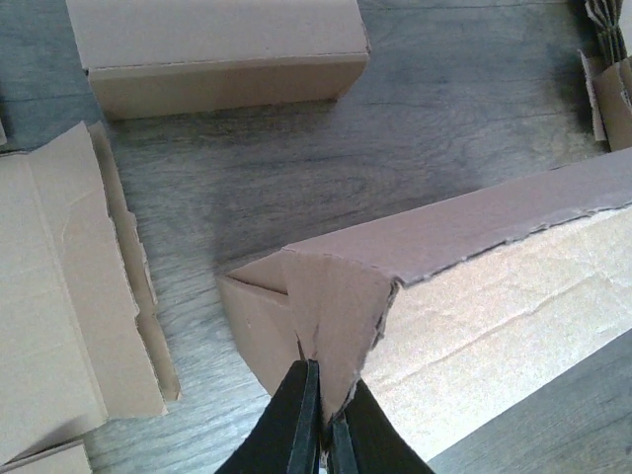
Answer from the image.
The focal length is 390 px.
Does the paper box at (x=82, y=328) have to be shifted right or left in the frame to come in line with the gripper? right
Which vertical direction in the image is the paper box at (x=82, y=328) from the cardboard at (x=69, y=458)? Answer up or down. up
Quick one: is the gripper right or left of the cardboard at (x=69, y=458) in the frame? right
